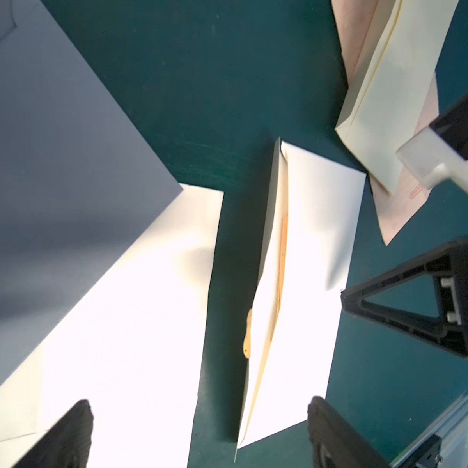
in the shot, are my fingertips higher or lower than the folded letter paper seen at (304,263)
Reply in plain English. In the shot, the fingertips appear lower than the folded letter paper seen at (304,263).
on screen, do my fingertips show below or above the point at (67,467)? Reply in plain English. The fingertips appear above the point at (67,467) in the photo.
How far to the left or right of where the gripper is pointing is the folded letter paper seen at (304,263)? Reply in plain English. The TCP must translate sideways to align with the folded letter paper seen at (304,263), by 8.7 cm to the right.
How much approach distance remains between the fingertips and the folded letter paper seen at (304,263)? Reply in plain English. To be level with the folded letter paper seen at (304,263), the gripper must still advance 12.7 cm.
